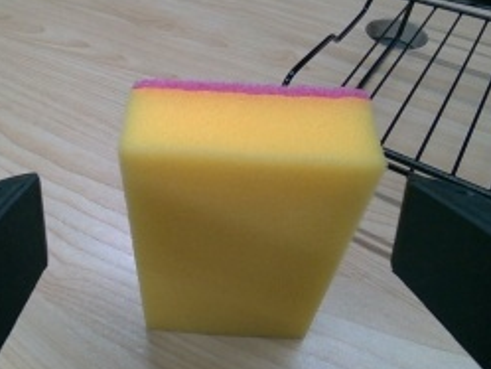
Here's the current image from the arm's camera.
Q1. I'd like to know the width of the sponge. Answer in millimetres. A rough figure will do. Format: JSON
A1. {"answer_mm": 67}

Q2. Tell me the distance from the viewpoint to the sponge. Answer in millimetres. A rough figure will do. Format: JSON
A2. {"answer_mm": 123}

